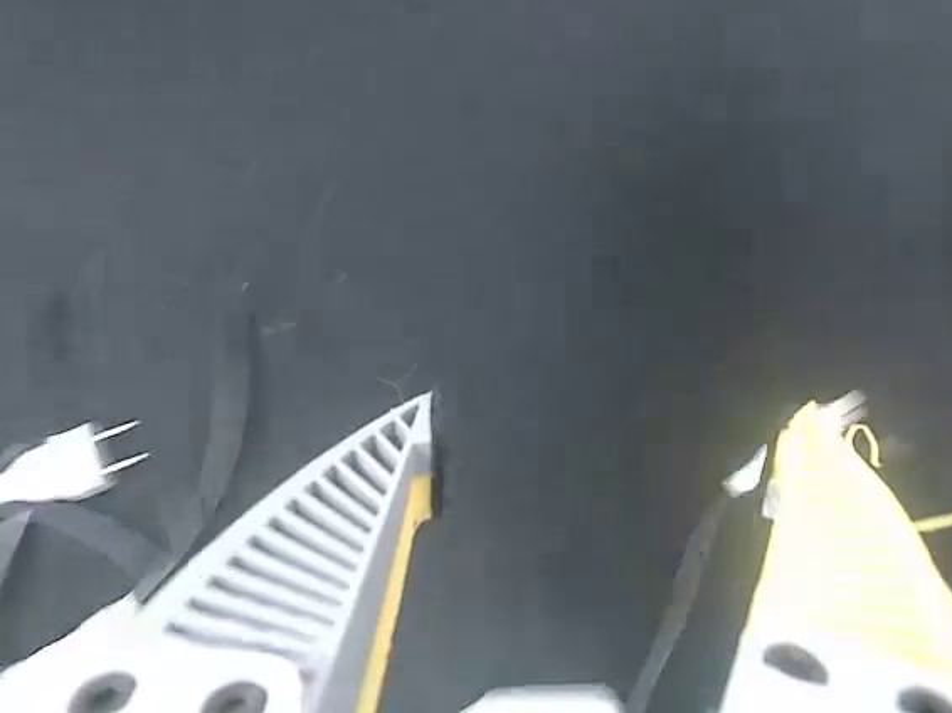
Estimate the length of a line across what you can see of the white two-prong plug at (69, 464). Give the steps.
Actual size ≈ 2.7 cm
Edges: (58, 432), (82, 501)
Apparent size = √((82 − 58)² + (501 − 432)²) = 73 px
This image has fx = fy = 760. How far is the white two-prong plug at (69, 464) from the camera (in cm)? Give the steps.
Distance = focal length × actual size / apparent size = 760 × 2.7 / 73 = 28.1 cm
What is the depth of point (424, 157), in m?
0.317
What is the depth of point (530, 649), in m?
0.288
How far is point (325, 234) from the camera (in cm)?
30.9
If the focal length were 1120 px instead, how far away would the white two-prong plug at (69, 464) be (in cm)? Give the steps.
Distance = focal length × actual size / apparent size = 1120 × 2.7 / 73 = 41.4 cm
